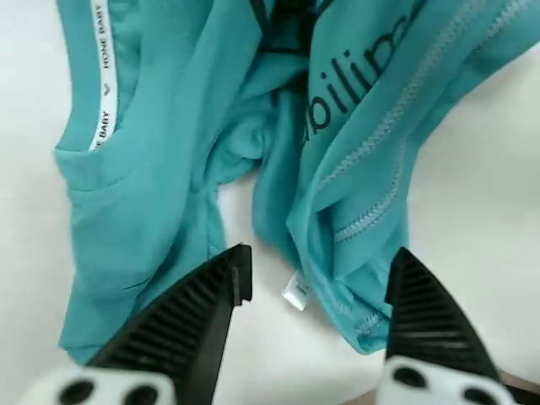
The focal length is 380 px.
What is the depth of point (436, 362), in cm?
7.8
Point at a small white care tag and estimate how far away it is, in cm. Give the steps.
Pixel: (295, 292)
Edges: (287, 284), (310, 297)
Span in pixels = sqrt((310 - 287)^2 + (297 - 284)^2) = 26 px
Real span: about 1.4 cm
Distance from the camera = focal length * real span / span in pixels = 380 * 1.4 / 26 = 20.5 cm
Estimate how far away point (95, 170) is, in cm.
20.2
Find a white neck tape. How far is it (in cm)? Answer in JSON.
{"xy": [105, 76], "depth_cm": 19.6}
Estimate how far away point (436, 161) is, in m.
0.183
